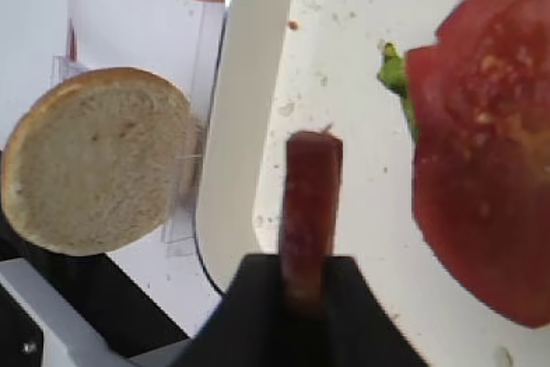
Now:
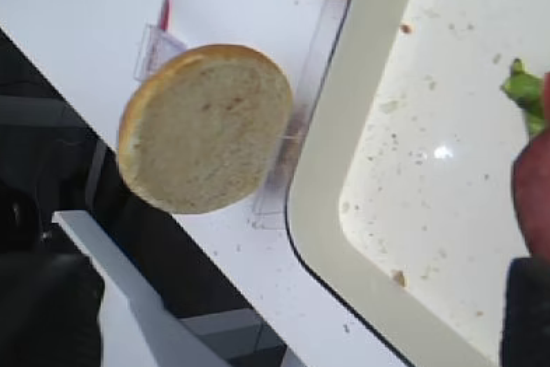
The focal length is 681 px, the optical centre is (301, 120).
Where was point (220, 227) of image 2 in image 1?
[147, 259]
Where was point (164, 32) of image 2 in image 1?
[73, 62]
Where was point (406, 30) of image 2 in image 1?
[293, 26]
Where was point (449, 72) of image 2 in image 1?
[339, 65]
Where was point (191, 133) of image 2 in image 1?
[83, 165]
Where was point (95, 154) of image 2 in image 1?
hidden
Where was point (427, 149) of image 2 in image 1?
hidden
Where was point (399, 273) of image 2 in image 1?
hidden
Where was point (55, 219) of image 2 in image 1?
out of view
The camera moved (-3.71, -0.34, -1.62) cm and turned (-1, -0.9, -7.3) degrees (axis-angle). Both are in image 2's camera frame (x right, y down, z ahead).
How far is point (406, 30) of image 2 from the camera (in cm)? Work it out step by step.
Same point in image 1: (293, 26)
Lens distortion: small
Without the rotation = (293, 26) rotated by (1, 0.9, 7.3) degrees = (316, 14)
Shift in x = 316 − 406 = -90 px
Pixels from centre = 316 − 301 = 15 px
Depth = (focal length × move right − pixels from centre × move ahead) ÷ shift = (681 × (-3.71) − 15 × (-1.62)) ÷ (-90) = (-2526.51 − (-24.3)) ÷ (-90) = -2502.21 ÷ (-90) = 27.8 cm
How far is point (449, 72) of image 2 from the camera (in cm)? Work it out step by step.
Same point in image 1: (339, 65)
Lens distortion: small
Without the rotation = (339, 65) rotated by (1, 0.9, 7.3) degrees = (357, 59)
Shift in x = 357 − 449 = -92 px
Pixels from centre = 357 − 301 = 56 px
Depth = (focal length × move right − pixels from centre × move ahead) ÷ shift = (681 × (-3.71) − 56 × (-1.62)) ÷ (-92) = (-2526.51 − (-90.72)) ÷ (-92) = -2435.79 ÷ (-92) = 26.5 cm
